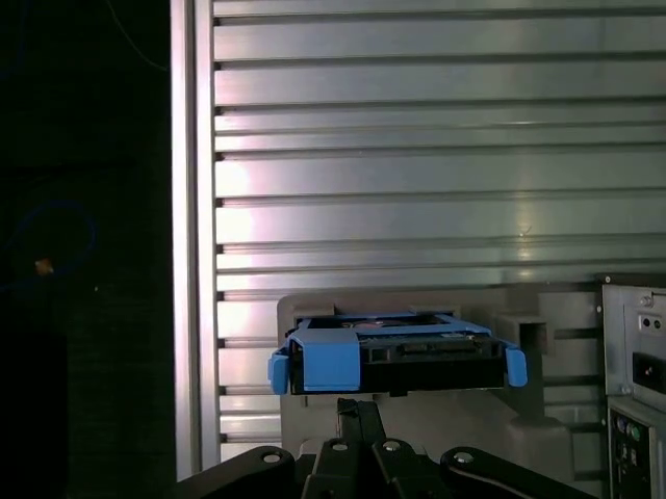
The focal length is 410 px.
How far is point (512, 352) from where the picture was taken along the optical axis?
0.184 metres

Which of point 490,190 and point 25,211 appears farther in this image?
point 25,211

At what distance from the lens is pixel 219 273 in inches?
13.71

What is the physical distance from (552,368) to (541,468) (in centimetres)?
16.7

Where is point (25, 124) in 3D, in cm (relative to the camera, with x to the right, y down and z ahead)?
(-87.4, -37.0, 115.5)

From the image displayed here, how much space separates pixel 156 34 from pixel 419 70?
1100 mm

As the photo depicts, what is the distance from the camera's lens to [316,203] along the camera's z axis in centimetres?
34.9

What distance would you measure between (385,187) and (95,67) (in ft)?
3.900

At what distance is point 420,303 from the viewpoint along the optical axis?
1.120 ft

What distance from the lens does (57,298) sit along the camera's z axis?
1141mm

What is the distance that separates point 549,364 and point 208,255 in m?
0.302

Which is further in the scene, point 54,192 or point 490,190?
point 54,192

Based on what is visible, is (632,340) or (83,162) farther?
(83,162)

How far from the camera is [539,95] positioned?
1.153 ft

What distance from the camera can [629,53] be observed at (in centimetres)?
35.4

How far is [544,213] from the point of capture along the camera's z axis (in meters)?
0.349

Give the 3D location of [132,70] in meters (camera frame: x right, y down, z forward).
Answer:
(-0.571, -0.525, 1.158)
